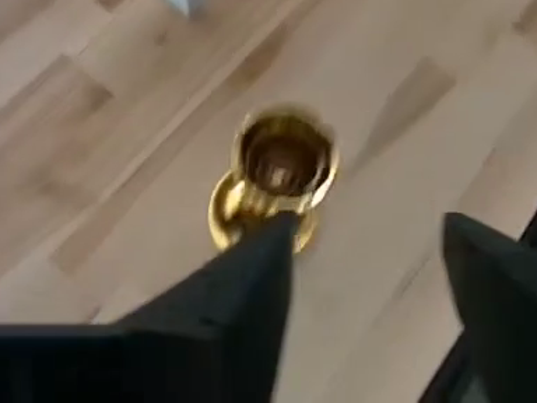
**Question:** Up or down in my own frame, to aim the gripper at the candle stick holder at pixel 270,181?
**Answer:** Down.

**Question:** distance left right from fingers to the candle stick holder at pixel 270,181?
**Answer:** 2 in left.

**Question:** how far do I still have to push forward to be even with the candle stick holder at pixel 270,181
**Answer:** Roughly 7 in.

